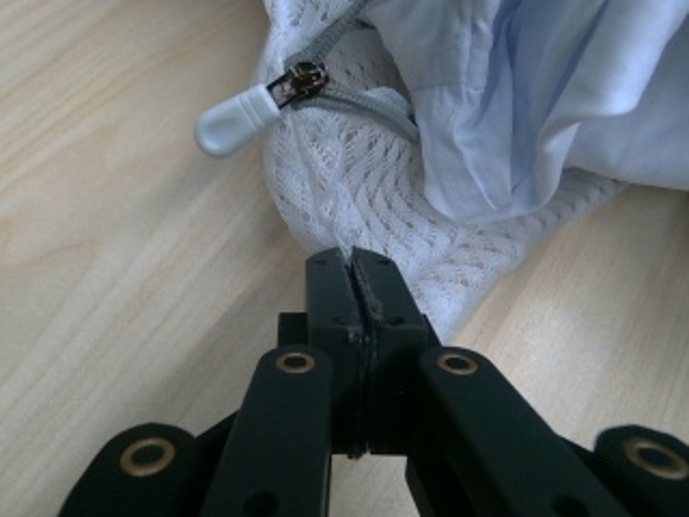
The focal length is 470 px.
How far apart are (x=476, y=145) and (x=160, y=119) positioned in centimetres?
9.2

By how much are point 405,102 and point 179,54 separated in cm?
7.8

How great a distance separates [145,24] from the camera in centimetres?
14.8

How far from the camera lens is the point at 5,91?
0.13m

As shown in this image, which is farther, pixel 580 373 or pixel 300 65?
pixel 580 373

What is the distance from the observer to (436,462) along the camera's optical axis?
70 millimetres

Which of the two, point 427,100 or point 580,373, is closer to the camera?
point 427,100

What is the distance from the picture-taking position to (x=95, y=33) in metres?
0.14

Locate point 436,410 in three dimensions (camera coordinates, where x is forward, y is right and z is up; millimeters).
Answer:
(66, 12, -21)

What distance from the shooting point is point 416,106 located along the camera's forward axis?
0.11 meters

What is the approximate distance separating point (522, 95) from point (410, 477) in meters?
0.08

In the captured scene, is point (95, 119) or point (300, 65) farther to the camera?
point (95, 119)

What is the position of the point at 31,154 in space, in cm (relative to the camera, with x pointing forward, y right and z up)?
(12.6, -9.0, 3.0)

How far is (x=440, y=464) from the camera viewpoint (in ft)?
0.22

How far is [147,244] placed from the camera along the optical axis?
0.403 feet

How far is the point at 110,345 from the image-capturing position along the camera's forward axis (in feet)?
0.37

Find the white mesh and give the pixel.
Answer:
(356, 203)

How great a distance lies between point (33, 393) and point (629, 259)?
16.8 centimetres
